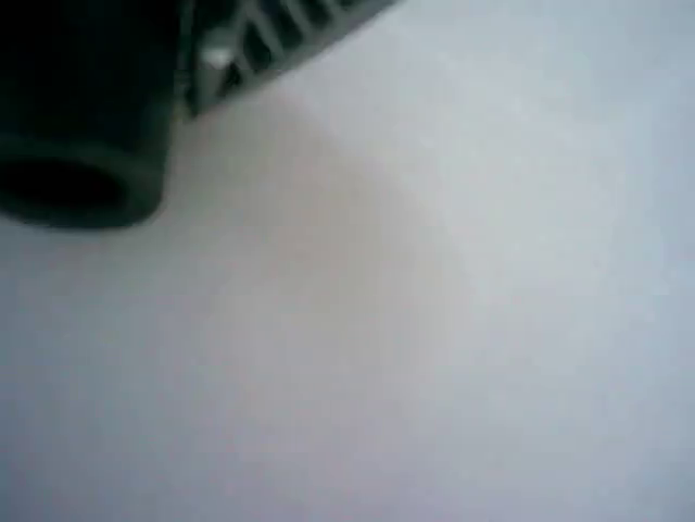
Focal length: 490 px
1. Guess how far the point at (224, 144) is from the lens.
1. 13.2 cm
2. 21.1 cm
1.
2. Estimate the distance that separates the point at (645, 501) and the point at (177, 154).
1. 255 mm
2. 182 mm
2.
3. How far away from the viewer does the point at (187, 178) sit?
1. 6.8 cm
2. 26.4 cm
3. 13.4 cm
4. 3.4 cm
3.
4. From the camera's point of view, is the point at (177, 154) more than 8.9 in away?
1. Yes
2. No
2.
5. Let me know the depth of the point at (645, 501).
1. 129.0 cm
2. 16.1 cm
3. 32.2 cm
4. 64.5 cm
2.
